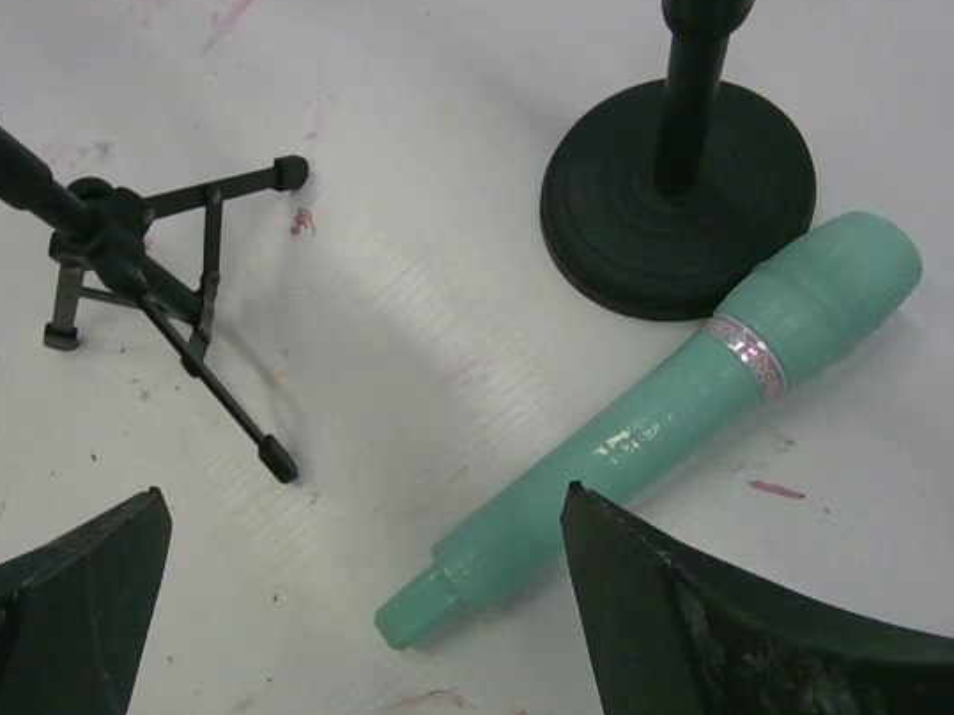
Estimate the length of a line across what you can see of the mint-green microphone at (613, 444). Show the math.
Real size ≈ 23.0 cm
Opposite edges: (377, 611), (906, 238)
Size in the image = √((906 − 377)² + (611 − 238)²) = 647 px
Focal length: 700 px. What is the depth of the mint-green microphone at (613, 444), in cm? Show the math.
Depth = focal length × real size ÷ size in the image = 700 × 23.0 ÷ 647 = 24.9 cm
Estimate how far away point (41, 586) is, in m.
0.096
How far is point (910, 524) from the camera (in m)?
0.247
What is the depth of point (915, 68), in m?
0.287
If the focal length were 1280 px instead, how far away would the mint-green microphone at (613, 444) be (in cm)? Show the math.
Depth = focal length × real size ÷ size in the image = 1280 × 23.0 ÷ 647 = 45.5 cm
